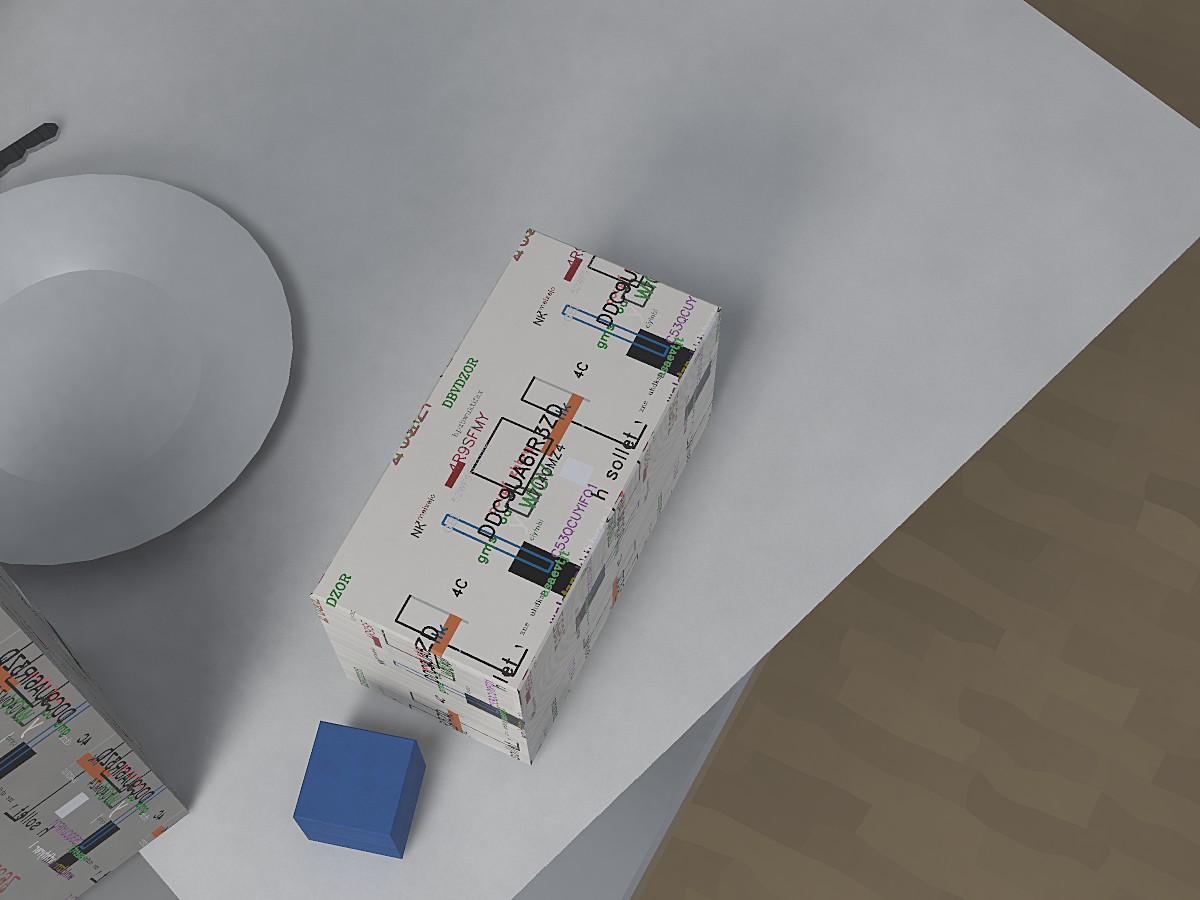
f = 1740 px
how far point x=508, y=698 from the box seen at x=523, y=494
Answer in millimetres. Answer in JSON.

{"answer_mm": 56}

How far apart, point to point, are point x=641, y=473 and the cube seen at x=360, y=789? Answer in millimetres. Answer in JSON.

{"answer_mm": 119}

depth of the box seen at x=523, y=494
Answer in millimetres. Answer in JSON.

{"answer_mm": 480}

